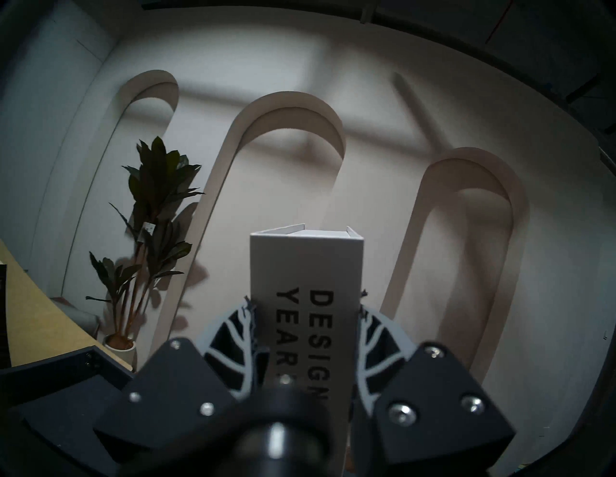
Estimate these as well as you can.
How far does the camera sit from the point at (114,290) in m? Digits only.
1.27
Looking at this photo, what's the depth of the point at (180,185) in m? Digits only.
1.45
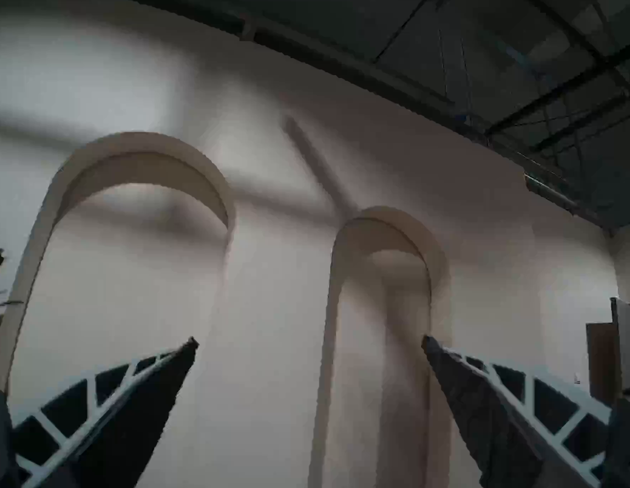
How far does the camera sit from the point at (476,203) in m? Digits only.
2.30
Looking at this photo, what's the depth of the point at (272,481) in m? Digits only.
1.30
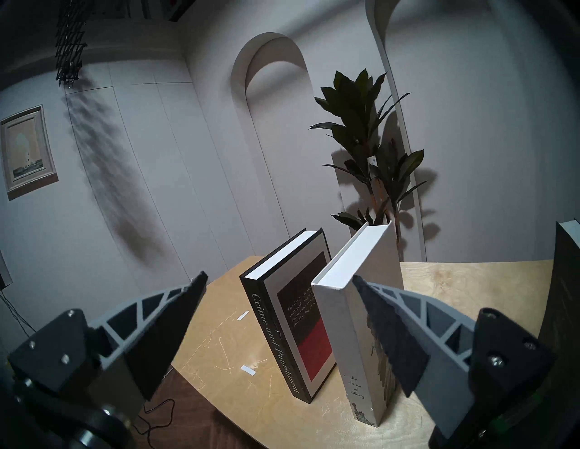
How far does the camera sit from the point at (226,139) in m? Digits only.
2.12
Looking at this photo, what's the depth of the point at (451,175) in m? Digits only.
1.33
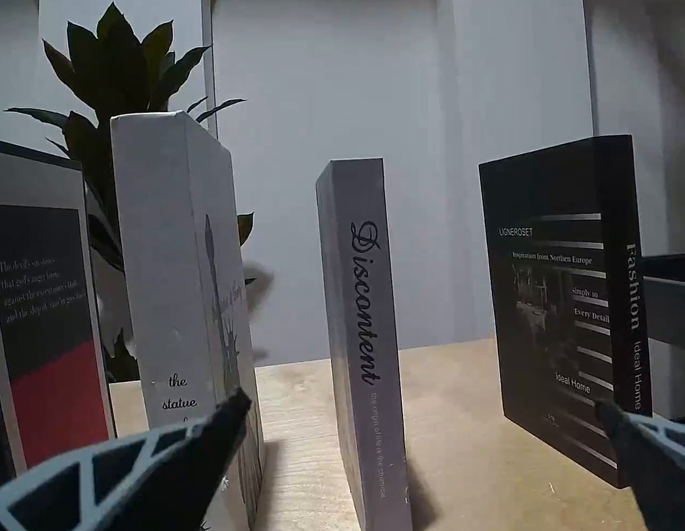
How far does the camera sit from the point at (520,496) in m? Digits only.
0.35
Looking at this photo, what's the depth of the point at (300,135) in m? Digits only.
1.84
